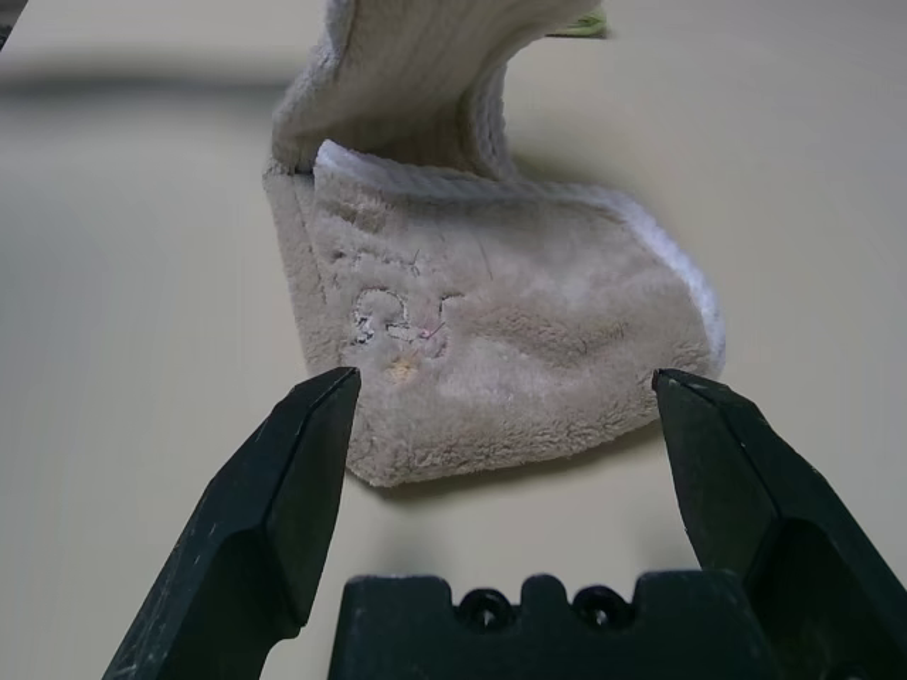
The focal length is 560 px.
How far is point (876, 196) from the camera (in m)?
0.330
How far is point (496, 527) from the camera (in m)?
0.157
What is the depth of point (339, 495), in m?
0.111
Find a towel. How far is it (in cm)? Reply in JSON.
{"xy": [505, 310], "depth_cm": 20.2}
